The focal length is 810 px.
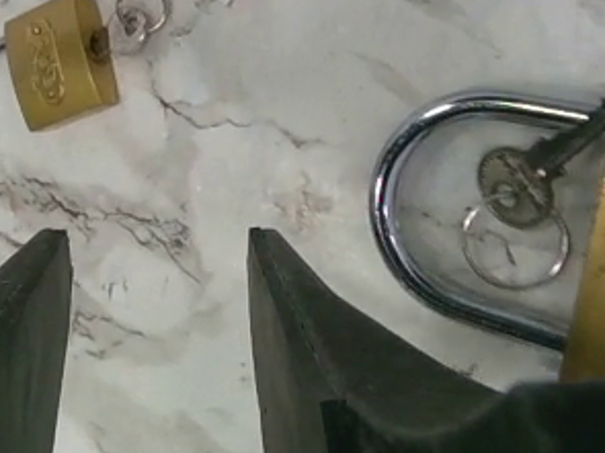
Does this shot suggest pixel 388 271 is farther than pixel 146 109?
No

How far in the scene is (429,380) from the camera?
84mm

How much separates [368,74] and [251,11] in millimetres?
38

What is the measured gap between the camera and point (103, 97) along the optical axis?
231mm

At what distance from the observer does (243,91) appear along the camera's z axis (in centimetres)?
22.0

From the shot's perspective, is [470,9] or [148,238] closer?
[470,9]

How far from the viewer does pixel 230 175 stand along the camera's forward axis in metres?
0.226

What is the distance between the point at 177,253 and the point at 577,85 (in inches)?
4.61

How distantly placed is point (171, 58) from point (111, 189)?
46 mm

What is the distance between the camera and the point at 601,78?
184mm

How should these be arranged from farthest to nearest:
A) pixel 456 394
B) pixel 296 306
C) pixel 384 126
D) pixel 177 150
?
1. pixel 177 150
2. pixel 384 126
3. pixel 296 306
4. pixel 456 394

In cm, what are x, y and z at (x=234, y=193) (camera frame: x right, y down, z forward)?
(-1.9, -0.9, 22.6)

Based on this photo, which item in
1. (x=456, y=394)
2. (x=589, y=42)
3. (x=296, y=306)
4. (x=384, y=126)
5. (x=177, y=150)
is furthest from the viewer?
(x=177, y=150)

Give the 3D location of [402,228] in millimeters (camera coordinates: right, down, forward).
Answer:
(24, 0, 207)

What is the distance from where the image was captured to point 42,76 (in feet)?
0.769

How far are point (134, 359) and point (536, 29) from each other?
0.149 m

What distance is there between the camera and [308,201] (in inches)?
8.55

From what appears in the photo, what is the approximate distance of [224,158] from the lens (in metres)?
0.226

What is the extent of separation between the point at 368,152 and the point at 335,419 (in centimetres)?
14.3

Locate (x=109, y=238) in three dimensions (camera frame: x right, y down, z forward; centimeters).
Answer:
(-6.0, 0.4, 24.7)

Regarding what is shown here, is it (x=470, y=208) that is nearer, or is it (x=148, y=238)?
(x=470, y=208)

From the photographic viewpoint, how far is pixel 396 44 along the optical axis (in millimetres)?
201

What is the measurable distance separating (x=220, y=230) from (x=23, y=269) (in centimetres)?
11.3
